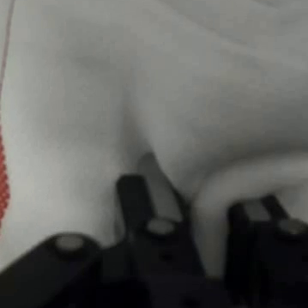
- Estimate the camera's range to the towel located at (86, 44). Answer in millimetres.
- 169 millimetres or so.
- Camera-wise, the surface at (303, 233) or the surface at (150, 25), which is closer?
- That's the surface at (303, 233).
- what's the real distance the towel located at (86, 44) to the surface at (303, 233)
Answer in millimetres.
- Just about 75 millimetres.
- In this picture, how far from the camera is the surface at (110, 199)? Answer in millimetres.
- It's 166 millimetres away.
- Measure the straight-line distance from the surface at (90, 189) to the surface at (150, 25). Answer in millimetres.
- Just about 46 millimetres.
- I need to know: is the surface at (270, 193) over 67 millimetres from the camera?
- Yes
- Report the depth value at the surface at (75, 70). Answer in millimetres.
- Around 170 millimetres.
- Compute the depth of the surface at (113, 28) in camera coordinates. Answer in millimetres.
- Maybe 166 millimetres.
